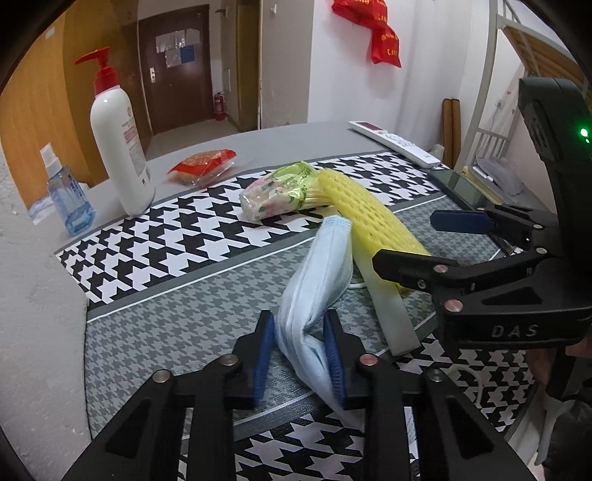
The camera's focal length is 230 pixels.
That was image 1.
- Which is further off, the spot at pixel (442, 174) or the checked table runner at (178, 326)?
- the spot at pixel (442, 174)
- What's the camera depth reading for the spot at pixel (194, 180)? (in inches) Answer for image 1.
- 9.2 inches
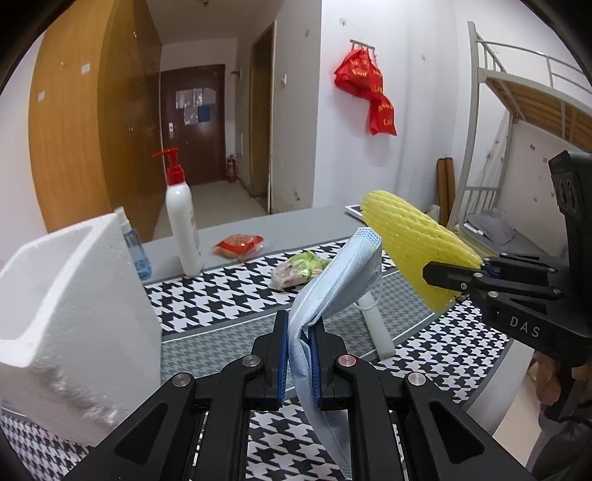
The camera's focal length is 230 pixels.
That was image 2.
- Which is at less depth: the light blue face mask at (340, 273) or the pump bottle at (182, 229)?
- the light blue face mask
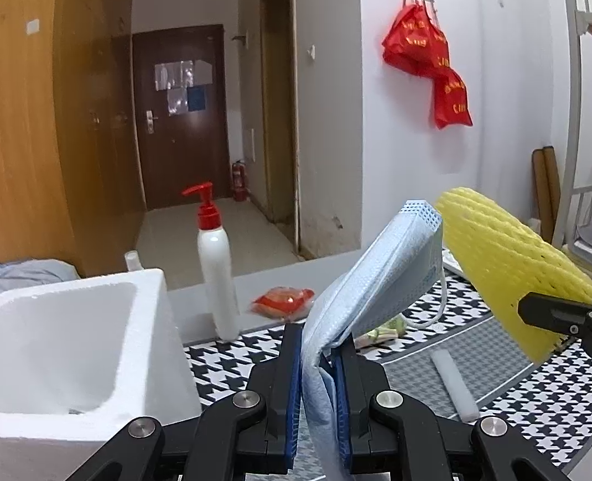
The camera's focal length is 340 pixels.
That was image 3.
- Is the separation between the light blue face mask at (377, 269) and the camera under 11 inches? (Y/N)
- Y
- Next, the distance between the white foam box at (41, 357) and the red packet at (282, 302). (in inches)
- 12.6 inches
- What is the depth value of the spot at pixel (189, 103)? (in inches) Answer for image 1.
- 101.5 inches
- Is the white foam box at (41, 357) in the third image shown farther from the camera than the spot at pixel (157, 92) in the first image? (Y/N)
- N
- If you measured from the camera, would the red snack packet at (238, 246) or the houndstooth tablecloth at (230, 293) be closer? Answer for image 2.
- the houndstooth tablecloth
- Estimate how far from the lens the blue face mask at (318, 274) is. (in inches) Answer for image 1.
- 4.8 inches
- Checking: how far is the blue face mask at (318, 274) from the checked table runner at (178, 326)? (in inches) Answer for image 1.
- 4.0 inches
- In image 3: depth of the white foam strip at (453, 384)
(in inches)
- 12.3 inches
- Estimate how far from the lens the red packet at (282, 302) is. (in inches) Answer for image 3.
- 18.5 inches
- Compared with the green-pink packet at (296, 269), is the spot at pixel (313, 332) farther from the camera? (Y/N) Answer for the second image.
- N
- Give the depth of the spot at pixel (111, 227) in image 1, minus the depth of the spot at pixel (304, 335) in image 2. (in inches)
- 3.8 inches
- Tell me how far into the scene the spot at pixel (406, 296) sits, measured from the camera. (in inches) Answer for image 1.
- 6.1 inches
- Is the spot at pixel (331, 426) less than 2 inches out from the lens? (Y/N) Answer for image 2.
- N
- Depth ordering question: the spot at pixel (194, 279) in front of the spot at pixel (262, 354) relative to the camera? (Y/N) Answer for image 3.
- N
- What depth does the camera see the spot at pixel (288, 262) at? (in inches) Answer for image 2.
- 12.9 inches
